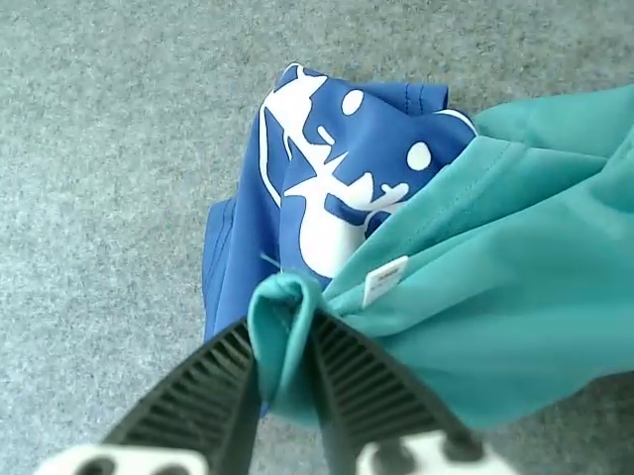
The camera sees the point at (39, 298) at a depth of 30.2 centimetres.
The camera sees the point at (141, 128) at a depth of 31.5 centimetres.
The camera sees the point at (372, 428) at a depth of 8.5 centimetres.
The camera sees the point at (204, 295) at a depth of 26.3 centimetres.
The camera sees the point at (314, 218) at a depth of 17.7 centimetres.
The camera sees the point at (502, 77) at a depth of 25.4 centimetres.
